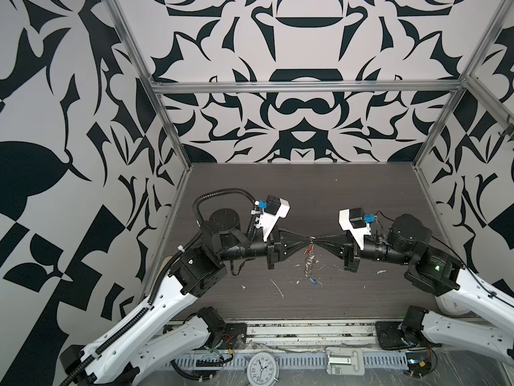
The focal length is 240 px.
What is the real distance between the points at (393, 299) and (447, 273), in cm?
42.1
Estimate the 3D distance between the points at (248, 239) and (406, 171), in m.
0.99
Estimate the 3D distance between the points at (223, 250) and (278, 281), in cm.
45.0
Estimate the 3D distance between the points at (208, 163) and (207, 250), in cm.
85.2
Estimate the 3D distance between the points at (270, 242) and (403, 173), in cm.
96.8
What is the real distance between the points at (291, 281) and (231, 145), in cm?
69.6
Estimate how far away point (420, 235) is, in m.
0.44
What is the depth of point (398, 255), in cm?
49.9
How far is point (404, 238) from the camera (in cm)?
44.3
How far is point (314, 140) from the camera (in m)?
1.17
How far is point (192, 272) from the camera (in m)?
0.46
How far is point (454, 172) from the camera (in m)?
1.01
